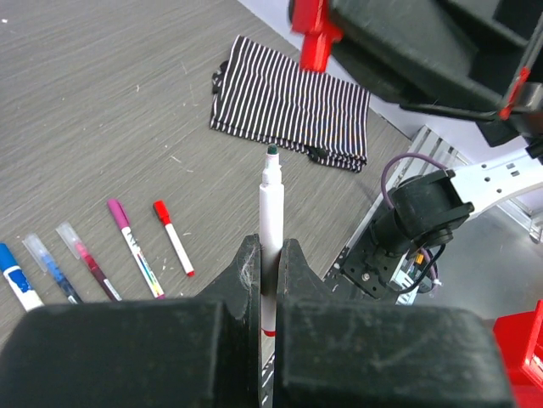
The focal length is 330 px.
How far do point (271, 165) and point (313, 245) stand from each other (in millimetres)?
374

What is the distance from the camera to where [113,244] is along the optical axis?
1.280 feet

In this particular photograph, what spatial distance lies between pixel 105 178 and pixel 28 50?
0.782ft

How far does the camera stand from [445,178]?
401 millimetres

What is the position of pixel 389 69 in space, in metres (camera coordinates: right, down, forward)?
(0.046, -0.053, 0.128)

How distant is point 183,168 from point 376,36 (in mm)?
399

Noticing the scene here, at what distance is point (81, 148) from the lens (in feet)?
1.413

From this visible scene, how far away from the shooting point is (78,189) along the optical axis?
40.6 centimetres

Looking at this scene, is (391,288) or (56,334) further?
(391,288)

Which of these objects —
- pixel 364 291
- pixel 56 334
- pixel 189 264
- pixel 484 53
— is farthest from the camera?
pixel 364 291

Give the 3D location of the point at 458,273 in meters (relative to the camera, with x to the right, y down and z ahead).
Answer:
(0.305, 0.110, 0.538)

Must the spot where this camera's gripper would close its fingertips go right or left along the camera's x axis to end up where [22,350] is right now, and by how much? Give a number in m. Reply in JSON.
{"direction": "left", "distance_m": 0.022}

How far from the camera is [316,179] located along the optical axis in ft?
1.755

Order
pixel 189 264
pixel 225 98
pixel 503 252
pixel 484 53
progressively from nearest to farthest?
pixel 484 53 < pixel 189 264 < pixel 225 98 < pixel 503 252

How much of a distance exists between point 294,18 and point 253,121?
45.1 cm

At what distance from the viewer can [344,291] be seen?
0.459 m

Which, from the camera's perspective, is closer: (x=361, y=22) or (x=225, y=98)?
(x=361, y=22)

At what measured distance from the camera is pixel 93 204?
40.4 centimetres

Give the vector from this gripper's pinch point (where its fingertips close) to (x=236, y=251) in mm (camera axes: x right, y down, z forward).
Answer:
(-44, 43, 286)

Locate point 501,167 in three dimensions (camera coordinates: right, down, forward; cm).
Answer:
(27.3, -4.6, 39.1)

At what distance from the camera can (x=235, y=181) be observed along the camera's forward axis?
0.485 meters

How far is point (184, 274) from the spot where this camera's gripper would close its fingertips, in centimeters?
28.0

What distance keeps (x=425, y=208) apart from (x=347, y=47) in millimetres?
330

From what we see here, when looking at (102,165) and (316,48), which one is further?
(102,165)

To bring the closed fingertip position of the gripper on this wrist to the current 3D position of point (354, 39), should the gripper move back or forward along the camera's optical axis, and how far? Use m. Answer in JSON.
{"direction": "back", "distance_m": 0.048}

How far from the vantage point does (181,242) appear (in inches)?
16.46

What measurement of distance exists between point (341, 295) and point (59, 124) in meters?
0.442
